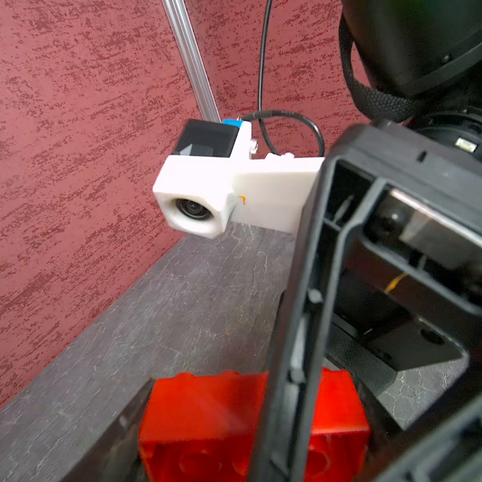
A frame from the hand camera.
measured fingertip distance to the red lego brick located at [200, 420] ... 2.4cm
